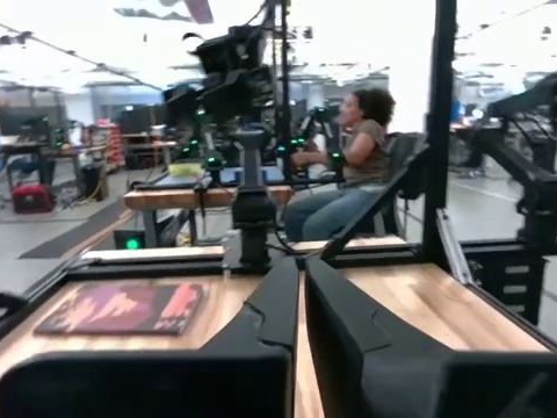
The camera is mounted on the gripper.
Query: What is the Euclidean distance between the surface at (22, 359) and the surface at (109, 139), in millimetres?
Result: 5320 millimetres
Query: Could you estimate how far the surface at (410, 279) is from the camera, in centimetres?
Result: 68.4 centimetres
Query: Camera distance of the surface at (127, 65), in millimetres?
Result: 4993 millimetres
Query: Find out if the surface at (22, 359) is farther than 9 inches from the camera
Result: Yes
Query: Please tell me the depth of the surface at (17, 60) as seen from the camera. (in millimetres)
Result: 4807 millimetres
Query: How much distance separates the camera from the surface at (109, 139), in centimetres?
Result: 524.6 centimetres
